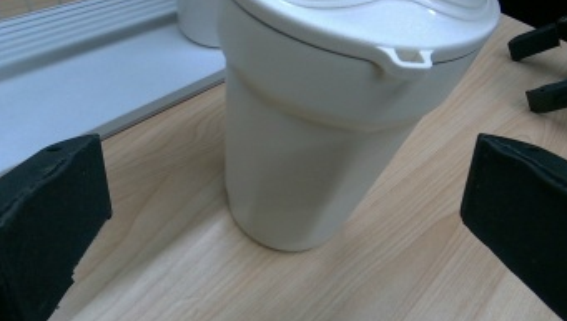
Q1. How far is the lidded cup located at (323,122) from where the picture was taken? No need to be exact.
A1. roughly 0.12 meters

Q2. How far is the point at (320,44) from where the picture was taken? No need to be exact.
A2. roughly 0.10 meters

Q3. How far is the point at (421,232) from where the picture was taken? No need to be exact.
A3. roughly 0.23 meters

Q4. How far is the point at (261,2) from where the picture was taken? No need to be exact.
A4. roughly 0.10 meters

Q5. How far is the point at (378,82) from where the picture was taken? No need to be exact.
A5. roughly 0.10 meters

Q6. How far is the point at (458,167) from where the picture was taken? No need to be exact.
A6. roughly 0.28 meters

